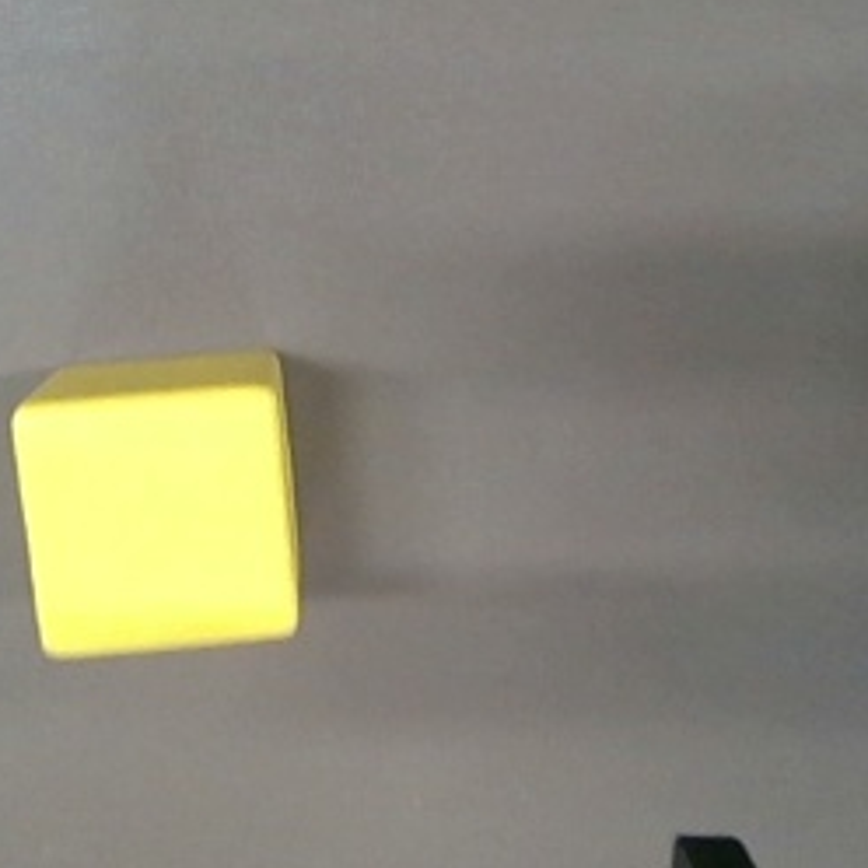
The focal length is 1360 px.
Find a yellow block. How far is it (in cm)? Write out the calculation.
Pixel: (152, 460)
Edge pixels: (25, 517), (293, 492)
Size in the image = √((293 - 25)² + (517 - 492)²) = 269 px
True size ≈ 5.1 cm
Depth = focal length · true size / size in the image = 1360 · 5.1 / 269 = 25.8 cm
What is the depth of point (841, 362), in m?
0.308
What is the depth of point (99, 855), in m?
0.323
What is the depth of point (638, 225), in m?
0.302
